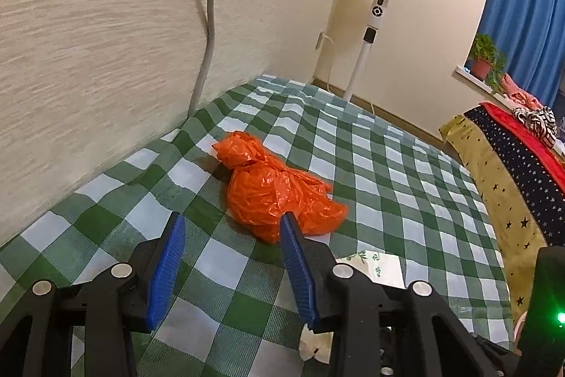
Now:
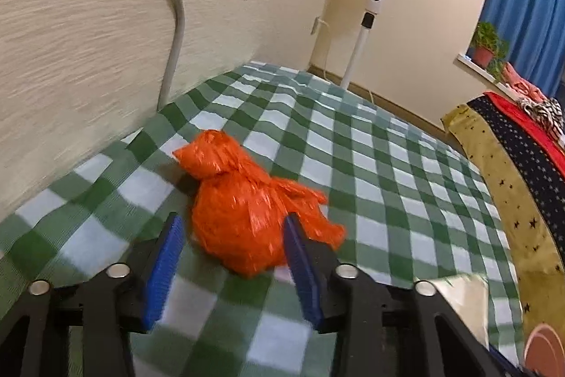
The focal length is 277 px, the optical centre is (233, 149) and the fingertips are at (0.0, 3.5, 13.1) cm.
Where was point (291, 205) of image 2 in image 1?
[305, 187]
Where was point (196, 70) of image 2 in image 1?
[219, 82]
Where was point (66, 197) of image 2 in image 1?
[123, 180]
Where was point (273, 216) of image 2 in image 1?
[292, 194]
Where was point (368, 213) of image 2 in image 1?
[366, 202]
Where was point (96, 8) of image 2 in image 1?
[150, 27]
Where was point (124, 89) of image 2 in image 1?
[165, 95]
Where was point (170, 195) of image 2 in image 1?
[208, 181]
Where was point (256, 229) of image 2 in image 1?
[281, 203]
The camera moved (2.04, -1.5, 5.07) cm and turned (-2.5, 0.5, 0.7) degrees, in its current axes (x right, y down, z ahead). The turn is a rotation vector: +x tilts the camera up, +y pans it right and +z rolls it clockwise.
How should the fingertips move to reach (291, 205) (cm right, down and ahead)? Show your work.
Match in image 1: (305, 187)
Lens distortion: small
With the camera's turn undone = (305, 187) rotated by (2.5, -0.5, -0.7) degrees = (302, 174)
Shift in y = 174 - 205 = -31 px
Pixels from centre = 174 - 149 = 25 px
Depth = (focal length * move down - pixels from centre * move ahead) / shift = (277 * (-1.5) - 25 * 5.07) / (-31) = (-415.5 - 126.75) / (-31) = -542.25 / (-31) = 17.5 cm
Right of the camera = (x - centre x) * depth / focal length = (291 - 233) * 17.5 / 277 = 3.7 cm
Down from the camera = (y - centre y) * depth / focal length = (205 - 149) * 17.5 / 277 = 3.5 cm
Offset = (right, down, depth) - fingertips = (3.7, 3.5, 17.5) - (0.0, 3.5, 13.1) = (3.7, 0.0, 4.4) cm
Between the fingers? no
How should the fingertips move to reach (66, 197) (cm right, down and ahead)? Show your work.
Match in image 1: (123, 180)
Lens distortion: too large to triangulate
Depth by eye ~ 15.6 cm
Right of the camera ~ -11.0 cm
Down from the camera ~ 3.1 cm
Offset = (right, down, depth) - fingertips = (-11.0, 3.1, 15.6) - (0.0, 3.5, 13.1) = (-11.0, -0.4, 2.5) cm
Between the fingers? no
